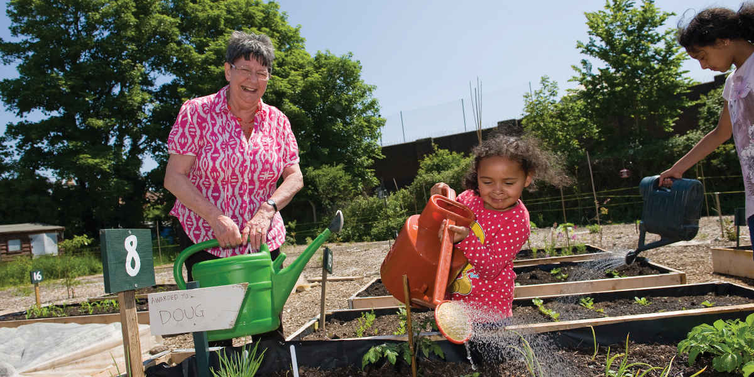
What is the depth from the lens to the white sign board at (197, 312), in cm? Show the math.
Edge pixels: (148, 314), (242, 304)
Physical size across the line of sight ≈ 26.2 cm
Apparent size = √((242 - 148)² + (314 - 304)²) = 95 px
Focal length ≈ 470 px
Depth = focal length × physical size / apparent size = 470 × 26.2 / 95 = 129.6 cm
